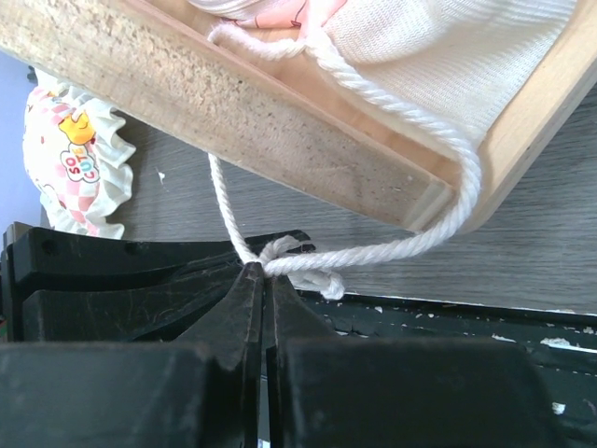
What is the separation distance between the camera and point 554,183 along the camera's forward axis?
7.70 inches

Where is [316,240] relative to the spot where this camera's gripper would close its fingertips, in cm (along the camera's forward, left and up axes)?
(12.7, -2.4, 0.9)

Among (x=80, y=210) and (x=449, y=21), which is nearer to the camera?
(x=449, y=21)

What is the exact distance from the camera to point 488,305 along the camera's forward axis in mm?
208

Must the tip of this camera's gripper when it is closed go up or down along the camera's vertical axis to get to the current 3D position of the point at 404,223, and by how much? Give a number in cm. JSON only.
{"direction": "up", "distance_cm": 2.0}

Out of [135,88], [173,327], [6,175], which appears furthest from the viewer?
[6,175]

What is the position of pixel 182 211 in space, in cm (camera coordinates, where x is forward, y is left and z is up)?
(37.0, 10.8, 1.2)

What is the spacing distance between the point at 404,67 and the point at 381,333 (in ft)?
0.568

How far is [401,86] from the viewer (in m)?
0.108

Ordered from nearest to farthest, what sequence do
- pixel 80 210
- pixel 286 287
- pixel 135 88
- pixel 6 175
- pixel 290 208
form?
pixel 135 88 < pixel 286 287 < pixel 290 208 < pixel 80 210 < pixel 6 175

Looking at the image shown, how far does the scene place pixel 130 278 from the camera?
16.1cm

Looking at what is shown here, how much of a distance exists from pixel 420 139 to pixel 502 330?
0.137 meters

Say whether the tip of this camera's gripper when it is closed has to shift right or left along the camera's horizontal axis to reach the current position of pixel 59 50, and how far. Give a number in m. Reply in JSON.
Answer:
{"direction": "left", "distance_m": 0.025}

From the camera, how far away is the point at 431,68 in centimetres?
10.6

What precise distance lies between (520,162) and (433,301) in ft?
0.403

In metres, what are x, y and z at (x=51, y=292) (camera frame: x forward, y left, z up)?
(0.136, 0.087, -0.024)

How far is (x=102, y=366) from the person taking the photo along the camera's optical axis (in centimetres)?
3.2

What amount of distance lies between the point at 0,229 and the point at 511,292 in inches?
27.11

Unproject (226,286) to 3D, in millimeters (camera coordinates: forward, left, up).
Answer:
(171, 31, -27)

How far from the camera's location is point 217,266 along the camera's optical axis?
0.575 ft

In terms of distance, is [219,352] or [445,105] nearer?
[219,352]

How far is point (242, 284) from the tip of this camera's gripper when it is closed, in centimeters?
2.6

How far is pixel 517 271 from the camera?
20.2 cm

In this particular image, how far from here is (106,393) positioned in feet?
0.102

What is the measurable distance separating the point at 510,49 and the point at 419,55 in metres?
0.026

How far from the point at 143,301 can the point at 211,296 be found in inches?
1.08

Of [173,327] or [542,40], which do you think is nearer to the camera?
[542,40]
